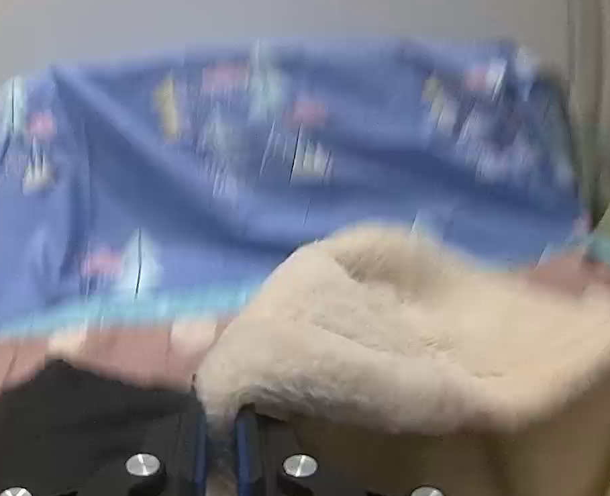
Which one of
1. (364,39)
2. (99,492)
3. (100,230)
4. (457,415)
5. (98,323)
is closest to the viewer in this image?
(99,492)

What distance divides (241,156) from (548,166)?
80.1cm

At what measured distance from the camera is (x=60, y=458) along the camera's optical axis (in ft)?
0.710

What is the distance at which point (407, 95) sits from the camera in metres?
0.879

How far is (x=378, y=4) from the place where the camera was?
0.968 meters

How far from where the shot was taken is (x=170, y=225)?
789 millimetres

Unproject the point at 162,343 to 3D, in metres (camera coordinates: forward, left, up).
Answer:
(0.551, 0.202, -0.137)

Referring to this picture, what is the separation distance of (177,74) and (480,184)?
720 mm

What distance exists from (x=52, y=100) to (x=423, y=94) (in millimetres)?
847

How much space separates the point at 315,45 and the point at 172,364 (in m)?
0.726

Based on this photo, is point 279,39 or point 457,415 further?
point 279,39

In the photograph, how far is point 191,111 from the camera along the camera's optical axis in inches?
31.44

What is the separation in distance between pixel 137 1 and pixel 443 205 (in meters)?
0.881

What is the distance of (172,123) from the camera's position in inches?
31.18

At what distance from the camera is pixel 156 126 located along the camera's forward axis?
786mm

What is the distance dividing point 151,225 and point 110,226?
0.281 feet

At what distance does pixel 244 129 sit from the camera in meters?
0.815

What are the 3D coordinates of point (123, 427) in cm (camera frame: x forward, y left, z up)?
(27.0, 13.5, -13.9)

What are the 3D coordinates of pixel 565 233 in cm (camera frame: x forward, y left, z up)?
(94.0, -70.9, 5.3)

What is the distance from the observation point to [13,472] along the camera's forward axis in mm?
198

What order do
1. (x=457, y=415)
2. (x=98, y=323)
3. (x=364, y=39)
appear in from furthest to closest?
1. (x=364, y=39)
2. (x=98, y=323)
3. (x=457, y=415)

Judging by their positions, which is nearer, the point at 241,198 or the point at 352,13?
the point at 241,198
